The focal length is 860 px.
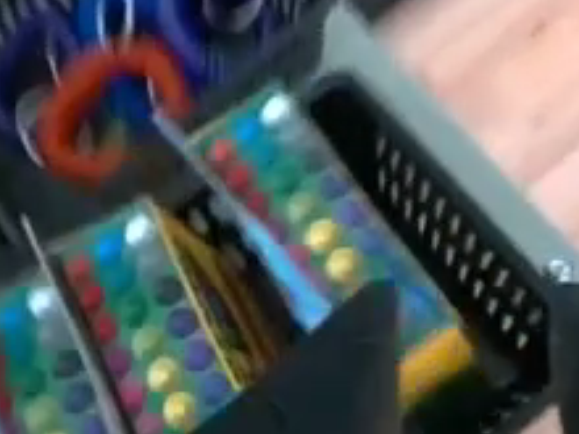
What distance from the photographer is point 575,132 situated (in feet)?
1.437

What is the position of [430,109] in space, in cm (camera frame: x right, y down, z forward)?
(5.1, -3.9, 29.9)

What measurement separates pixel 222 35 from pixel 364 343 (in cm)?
23.8

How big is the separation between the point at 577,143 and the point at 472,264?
21.1 centimetres

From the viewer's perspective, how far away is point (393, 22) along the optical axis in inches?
19.09

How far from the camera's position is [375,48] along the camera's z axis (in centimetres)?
31.2

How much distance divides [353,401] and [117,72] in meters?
0.247

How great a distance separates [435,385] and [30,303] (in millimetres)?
98

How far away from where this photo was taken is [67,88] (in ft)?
0.999

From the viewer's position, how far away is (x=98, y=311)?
20.7 centimetres

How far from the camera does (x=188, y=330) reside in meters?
0.200

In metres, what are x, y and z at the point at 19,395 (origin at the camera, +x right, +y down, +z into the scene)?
(-0.060, 0.040, 0.203)

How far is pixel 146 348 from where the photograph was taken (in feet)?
0.656

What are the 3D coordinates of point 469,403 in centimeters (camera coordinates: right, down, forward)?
(4.7, 4.8, 21.9)

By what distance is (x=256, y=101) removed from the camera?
256 mm

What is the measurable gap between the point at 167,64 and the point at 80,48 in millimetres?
41

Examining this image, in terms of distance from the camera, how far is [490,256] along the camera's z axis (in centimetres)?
24.6
